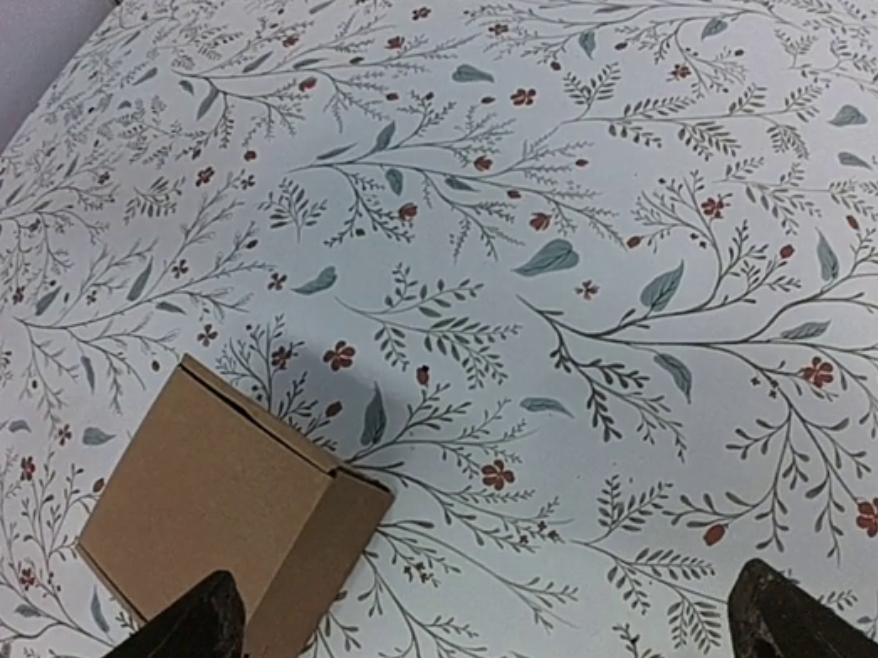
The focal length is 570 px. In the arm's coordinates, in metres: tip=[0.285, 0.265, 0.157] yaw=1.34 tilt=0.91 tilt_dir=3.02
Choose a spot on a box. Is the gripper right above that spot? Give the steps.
Box: pixel (217, 487)
Where the gripper would land: (537, 591)
Gap right in the image ≈ -0.124 m
Gap up in the image ≈ 0.039 m
Image right, in the arm's axes = (cos(yaw), sin(yaw)) = (cos(1.34), sin(1.34)) = (0.229, 0.973)
Image up, in the arm's axes = (-sin(yaw), cos(yaw)) = (-0.973, 0.229)
Move = gap right · image right + gap up · image up = -0.124 · (0.229, 0.973) + 0.039 · (-0.973, 0.229) = (-0.066, -0.112) m
New position = tip + move = (0.285, 0.265) + (-0.066, -0.112) = (0.219, 0.153) m
Length of the move = √((-0.066)² + (-0.112)²) = 0.130 m
Lined up (within 0.02 m)? 0.130 ≥ 0.02, so no
